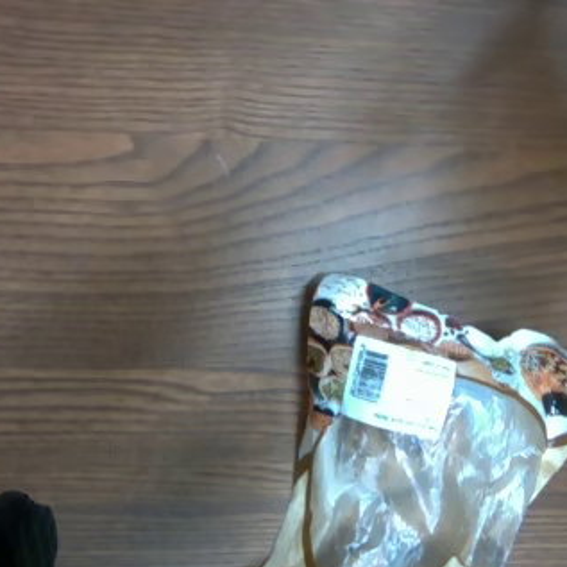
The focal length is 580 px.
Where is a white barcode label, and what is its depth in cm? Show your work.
Location: (401, 378)
Edge pixels: (350, 376), (450, 403)
Span in pixels = √((450 − 350)² + (403 − 376)²) = 104 px
Real span ≈ 4.8 cm
Distance = focal length × real span ÷ span in pixels = 580 × 4.8 ÷ 104 = 26.8 cm
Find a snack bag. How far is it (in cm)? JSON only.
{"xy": [453, 412], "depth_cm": 27.2}
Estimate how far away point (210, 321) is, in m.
0.307
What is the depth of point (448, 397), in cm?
26.9
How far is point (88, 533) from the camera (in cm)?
30.6
